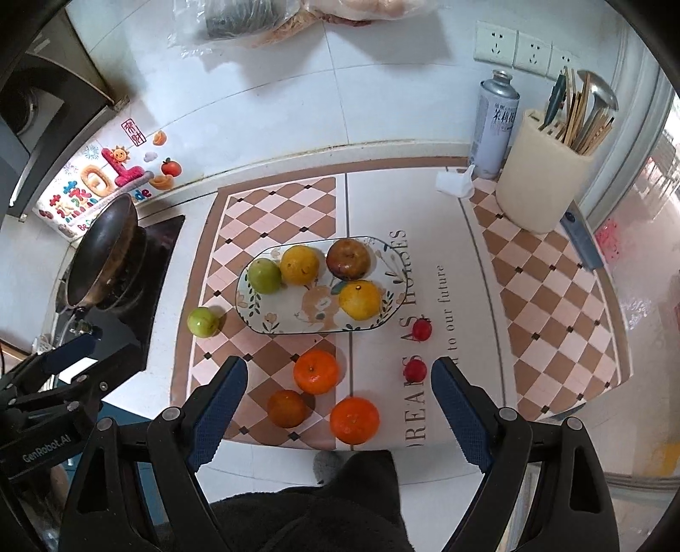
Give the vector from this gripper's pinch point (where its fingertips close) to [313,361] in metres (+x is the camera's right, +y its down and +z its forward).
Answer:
(-0.034, 0.060, 0.205)

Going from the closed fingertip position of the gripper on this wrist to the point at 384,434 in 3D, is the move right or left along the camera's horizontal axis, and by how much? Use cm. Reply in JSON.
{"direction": "right", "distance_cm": 6.3}

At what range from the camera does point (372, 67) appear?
0.344 metres

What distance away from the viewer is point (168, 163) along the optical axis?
1.660 ft

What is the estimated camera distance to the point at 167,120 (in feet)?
1.295

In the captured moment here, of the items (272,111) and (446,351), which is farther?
(272,111)

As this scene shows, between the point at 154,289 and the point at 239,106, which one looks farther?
the point at 154,289

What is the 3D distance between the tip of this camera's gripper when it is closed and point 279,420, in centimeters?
23.6

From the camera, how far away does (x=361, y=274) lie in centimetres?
38.1

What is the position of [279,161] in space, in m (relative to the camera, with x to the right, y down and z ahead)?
(-0.134, -0.291, 0.543)

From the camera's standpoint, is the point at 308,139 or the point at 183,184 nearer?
the point at 308,139

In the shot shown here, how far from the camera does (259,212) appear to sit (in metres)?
0.534

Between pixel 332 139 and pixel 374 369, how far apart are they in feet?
1.541

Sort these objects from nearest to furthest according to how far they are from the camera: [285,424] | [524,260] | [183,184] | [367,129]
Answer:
[285,424], [524,260], [367,129], [183,184]

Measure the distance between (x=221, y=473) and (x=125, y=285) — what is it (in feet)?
3.566

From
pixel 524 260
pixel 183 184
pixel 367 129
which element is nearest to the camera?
pixel 524 260

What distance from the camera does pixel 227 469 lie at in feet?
3.243

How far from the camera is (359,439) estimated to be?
0.286 m

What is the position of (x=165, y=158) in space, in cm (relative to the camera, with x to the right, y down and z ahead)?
(-42.9, -32.5, 48.8)

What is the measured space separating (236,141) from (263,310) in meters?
0.386

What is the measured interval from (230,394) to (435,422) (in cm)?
31.6

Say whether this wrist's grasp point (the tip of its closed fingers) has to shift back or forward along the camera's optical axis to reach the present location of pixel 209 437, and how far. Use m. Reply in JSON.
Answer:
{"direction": "back", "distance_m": 0.057}

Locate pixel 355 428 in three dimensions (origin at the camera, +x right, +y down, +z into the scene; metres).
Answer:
(0.022, 0.171, 0.287)

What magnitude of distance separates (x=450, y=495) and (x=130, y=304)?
1.348m

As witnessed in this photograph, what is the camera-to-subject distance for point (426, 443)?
0.302 metres

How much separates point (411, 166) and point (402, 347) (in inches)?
15.52

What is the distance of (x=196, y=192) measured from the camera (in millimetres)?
599
